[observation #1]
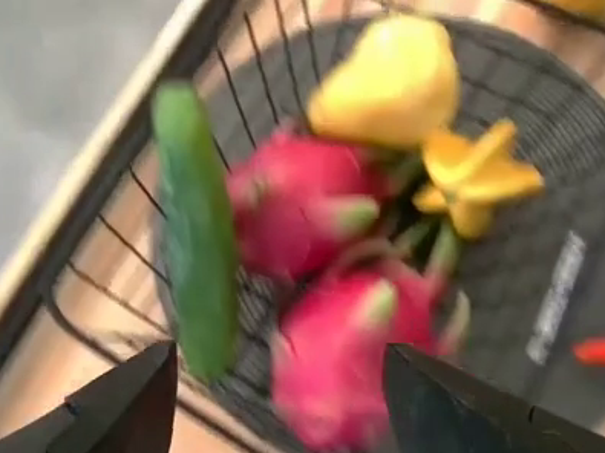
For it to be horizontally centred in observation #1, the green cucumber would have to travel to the right.
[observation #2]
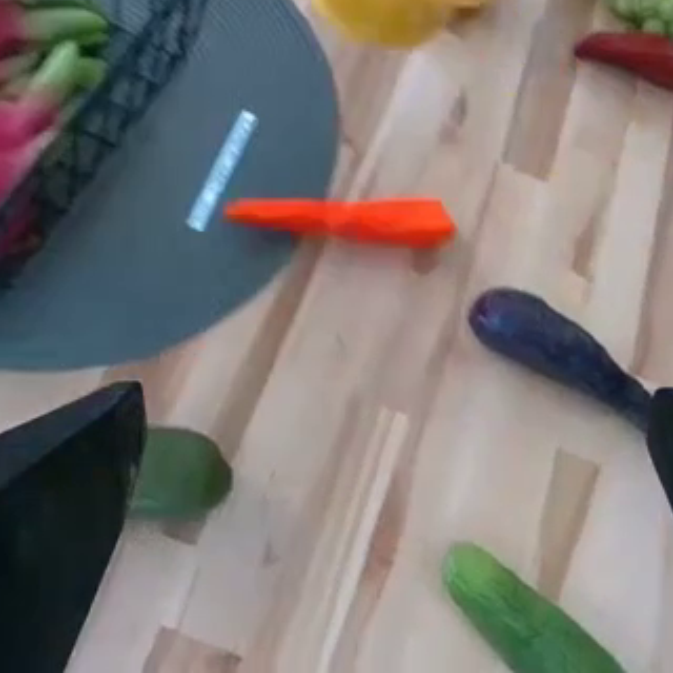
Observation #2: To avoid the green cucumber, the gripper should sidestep left.
